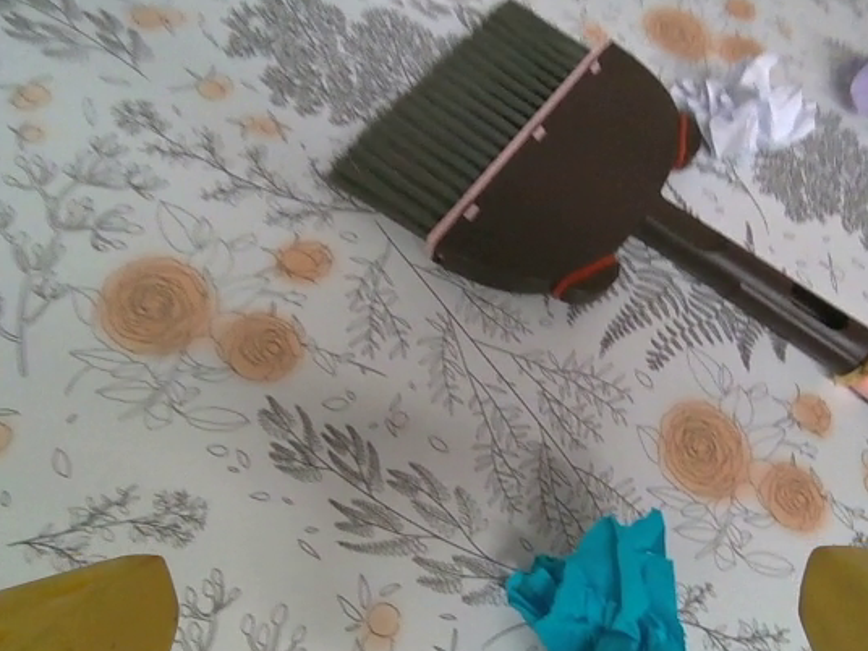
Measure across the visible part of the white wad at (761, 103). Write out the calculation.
Physical size ≈ 4.9 cm
Edge pixels: (698, 125), (800, 91)
Size in pixels = √((800 - 698)² + (125 - 91)²) = 108 px
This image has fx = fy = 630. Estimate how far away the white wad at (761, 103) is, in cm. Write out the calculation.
Depth = focal length · physical size / size in pixels = 630 · 4.9 / 108 = 28.6 cm
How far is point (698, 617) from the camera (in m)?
0.226
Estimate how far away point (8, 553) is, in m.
0.190
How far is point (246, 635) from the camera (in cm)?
19.5
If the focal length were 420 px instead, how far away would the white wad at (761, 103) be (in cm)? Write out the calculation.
Depth = focal length · physical size / size in pixels = 420 · 4.9 / 108 = 19.1 cm
